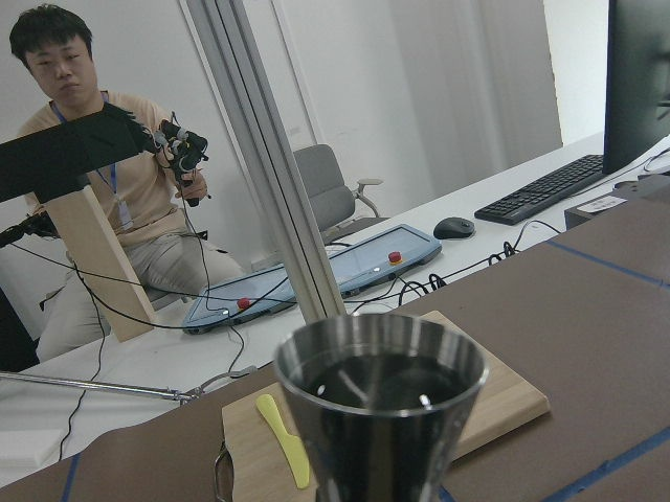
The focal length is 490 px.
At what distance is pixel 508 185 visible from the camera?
1.451 meters

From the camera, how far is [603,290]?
65.0 centimetres

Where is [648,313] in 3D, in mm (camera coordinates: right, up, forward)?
(375, -71, 581)

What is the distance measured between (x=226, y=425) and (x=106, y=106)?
84.4 centimetres

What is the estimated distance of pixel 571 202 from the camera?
119.7cm

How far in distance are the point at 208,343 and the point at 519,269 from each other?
0.695m

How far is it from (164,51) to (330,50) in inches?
32.35

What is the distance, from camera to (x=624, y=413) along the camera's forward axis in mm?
462

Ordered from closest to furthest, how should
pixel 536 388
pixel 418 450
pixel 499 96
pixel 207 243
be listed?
pixel 418 450
pixel 536 388
pixel 207 243
pixel 499 96

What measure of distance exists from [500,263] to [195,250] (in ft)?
3.393

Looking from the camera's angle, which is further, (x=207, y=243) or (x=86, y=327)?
(x=207, y=243)

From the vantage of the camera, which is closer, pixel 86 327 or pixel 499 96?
pixel 86 327

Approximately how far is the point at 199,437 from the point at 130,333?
0.723m

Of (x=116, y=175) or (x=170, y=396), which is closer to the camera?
(x=170, y=396)

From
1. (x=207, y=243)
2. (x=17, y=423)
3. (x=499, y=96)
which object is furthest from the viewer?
(x=499, y=96)

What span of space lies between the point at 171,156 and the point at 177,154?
3.0cm

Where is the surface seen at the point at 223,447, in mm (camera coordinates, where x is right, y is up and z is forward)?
(-134, -232, 583)

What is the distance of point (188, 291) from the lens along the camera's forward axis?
4.916 ft

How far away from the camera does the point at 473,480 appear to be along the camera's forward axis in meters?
0.447

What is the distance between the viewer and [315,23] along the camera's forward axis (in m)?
2.477

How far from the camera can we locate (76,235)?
1.173 meters

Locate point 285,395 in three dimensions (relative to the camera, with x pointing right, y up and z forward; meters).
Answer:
(-0.026, -0.073, 0.248)

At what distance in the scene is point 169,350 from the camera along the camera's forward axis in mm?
1132
